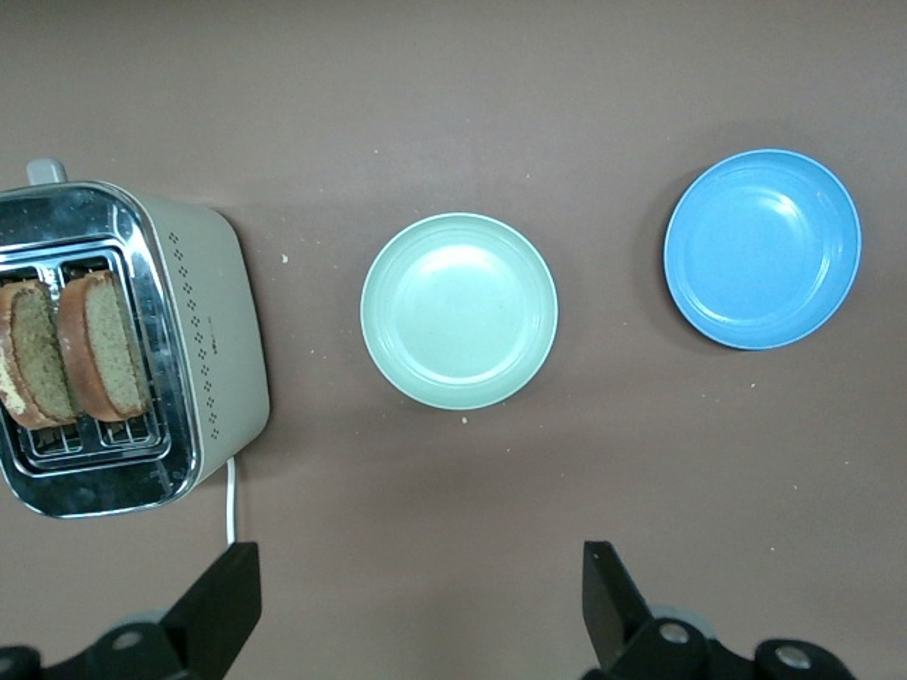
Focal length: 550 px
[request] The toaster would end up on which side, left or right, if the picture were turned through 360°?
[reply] left
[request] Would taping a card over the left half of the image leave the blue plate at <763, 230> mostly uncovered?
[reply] yes
